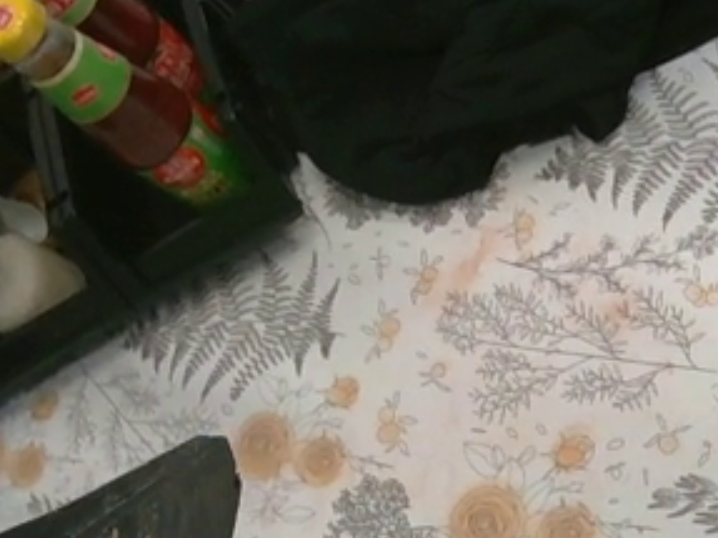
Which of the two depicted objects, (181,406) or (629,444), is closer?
(629,444)

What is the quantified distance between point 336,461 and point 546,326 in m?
0.135

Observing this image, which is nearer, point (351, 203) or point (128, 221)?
point (351, 203)

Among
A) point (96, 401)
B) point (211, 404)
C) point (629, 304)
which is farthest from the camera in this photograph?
point (96, 401)

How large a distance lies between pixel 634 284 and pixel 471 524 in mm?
145

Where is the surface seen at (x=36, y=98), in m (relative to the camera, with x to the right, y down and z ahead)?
(-0.194, -0.103, 0.645)

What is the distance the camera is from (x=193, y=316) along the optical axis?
0.626 metres

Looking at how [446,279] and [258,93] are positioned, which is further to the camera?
[258,93]

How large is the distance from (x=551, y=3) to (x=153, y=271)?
0.277 meters

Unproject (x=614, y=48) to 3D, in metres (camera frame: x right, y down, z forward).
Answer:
(0.132, -0.114, 0.501)

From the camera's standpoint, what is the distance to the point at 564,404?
0.478 m

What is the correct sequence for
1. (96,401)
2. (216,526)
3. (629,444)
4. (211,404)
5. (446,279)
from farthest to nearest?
1. (96,401)
2. (211,404)
3. (446,279)
4. (629,444)
5. (216,526)

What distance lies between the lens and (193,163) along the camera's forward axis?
0.576 m

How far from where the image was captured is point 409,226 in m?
0.571

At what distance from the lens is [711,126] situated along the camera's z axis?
0.498m

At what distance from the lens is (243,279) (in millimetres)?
617

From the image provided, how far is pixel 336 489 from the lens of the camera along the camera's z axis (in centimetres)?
52.5

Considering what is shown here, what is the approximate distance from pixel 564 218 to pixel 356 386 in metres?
0.146

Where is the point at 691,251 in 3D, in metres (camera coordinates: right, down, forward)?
(0.166, -0.009, 0.476)

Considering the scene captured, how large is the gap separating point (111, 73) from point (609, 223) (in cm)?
26.3

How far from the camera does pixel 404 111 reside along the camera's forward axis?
22.49 inches

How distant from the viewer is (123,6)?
0.587 meters

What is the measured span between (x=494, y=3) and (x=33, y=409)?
0.387 m
